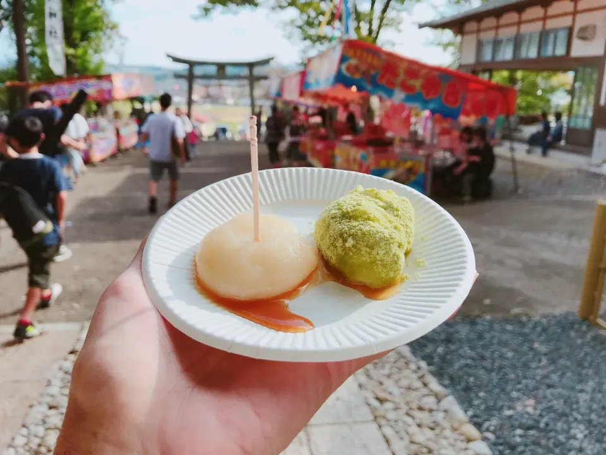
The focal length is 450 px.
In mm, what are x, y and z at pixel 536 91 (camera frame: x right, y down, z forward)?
(13937, -8091, 26875)

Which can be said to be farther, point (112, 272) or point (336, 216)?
point (112, 272)

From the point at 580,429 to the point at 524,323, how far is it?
56.2 inches

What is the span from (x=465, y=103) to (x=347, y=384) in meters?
6.58

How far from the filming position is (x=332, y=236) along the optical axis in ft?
5.95

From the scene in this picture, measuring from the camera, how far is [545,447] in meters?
3.04

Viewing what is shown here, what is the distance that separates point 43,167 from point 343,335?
4216 millimetres

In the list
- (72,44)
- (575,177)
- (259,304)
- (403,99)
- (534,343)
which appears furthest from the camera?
(72,44)

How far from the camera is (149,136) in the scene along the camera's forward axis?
7.87 m

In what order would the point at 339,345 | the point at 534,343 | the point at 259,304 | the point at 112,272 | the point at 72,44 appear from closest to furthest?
the point at 339,345 < the point at 259,304 < the point at 534,343 < the point at 112,272 < the point at 72,44

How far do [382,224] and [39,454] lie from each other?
2828 millimetres

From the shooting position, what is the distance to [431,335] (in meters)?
4.33

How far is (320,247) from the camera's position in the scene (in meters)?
1.89

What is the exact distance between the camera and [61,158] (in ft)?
26.2

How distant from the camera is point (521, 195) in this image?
414 inches

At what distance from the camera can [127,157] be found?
17938 millimetres

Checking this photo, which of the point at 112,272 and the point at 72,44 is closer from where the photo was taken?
the point at 112,272

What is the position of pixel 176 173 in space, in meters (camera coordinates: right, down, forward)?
(-2.33, -0.99, 8.27)

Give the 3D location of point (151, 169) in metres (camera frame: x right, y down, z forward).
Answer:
(-2.73, -1.05, 8.09)

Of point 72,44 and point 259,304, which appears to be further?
point 72,44

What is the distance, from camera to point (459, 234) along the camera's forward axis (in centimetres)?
180

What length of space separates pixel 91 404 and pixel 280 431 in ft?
2.07

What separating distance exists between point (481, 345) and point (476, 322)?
1.36 ft
